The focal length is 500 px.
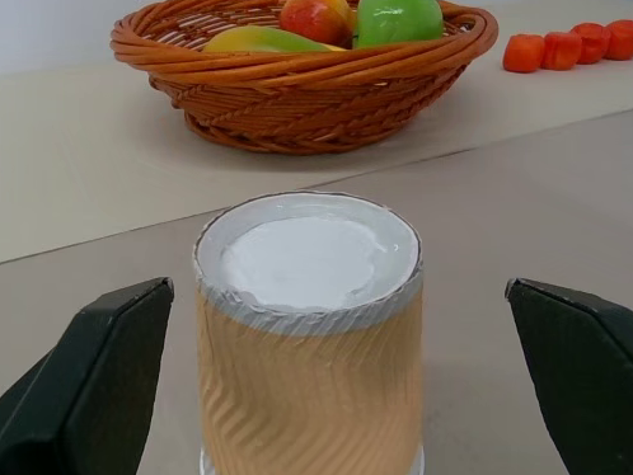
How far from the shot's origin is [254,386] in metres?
0.115

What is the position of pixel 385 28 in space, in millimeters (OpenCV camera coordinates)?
(51, -156, 383)

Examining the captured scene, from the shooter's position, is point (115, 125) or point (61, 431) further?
point (115, 125)

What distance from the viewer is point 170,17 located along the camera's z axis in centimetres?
41.5

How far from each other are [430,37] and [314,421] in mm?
345

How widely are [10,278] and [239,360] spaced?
0.200 m

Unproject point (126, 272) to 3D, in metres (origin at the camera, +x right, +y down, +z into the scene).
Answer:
(-0.098, 0.018, 0.254)

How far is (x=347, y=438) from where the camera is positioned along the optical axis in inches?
4.77

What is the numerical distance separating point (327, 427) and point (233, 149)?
27.6cm

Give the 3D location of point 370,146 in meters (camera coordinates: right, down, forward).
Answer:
(0.038, -0.065, 0.365)

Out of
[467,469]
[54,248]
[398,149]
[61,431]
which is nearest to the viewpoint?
[61,431]

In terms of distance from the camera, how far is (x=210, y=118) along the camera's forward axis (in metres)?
0.338

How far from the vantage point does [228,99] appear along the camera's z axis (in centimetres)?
30.8

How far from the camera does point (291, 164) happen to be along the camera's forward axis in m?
0.342

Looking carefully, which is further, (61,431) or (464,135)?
(464,135)

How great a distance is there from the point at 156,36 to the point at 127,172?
123 mm

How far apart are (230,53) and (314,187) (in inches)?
3.62

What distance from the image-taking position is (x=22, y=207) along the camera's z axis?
0.317m

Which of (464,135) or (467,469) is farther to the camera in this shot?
(464,135)

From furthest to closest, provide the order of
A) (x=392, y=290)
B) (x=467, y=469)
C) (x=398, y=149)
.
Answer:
(x=398, y=149) > (x=467, y=469) > (x=392, y=290)

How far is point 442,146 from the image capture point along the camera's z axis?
1.198ft

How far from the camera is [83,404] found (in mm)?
60

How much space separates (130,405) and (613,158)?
1.203 ft
